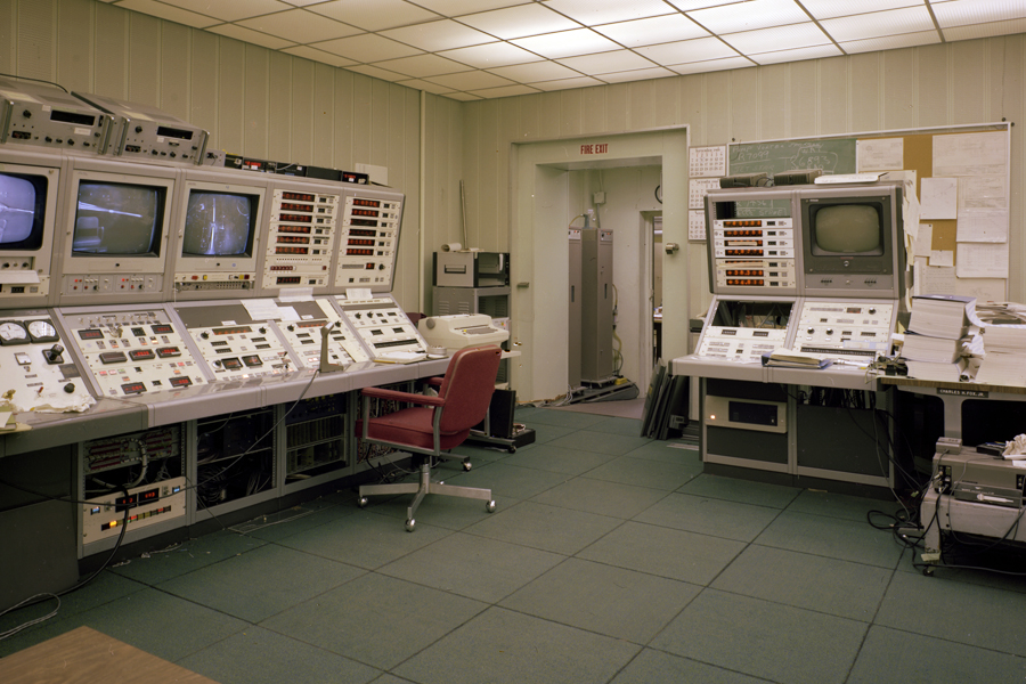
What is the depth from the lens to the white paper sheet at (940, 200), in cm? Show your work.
Opposite edges: (938, 177), (938, 219)
True size across the view ≈ 27.9 cm
Size in pixels = 219 - 177 = 42 px
Focal length ≈ 750 px
Depth = focal length · true size / size in pixels = 750 · 27.9 / 42 = 498.2 cm
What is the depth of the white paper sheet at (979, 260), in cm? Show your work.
Opposite edges: (956, 260), (1008, 260)
True size across the view ≈ 34.2 cm
Size in pixels = 1008 - 956 = 52 px
Depth = focal length · true size / size in pixels = 750 · 34.2 / 52 = 493.3 cm
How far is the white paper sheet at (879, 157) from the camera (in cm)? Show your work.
Opposite edges: (856, 154), (903, 154)
True size across the view ≈ 32.1 cm
Size in pixels = 903 - 856 = 47 px
Depth = focal length · true size / size in pixels = 750 · 32.1 / 47 = 512.2 cm
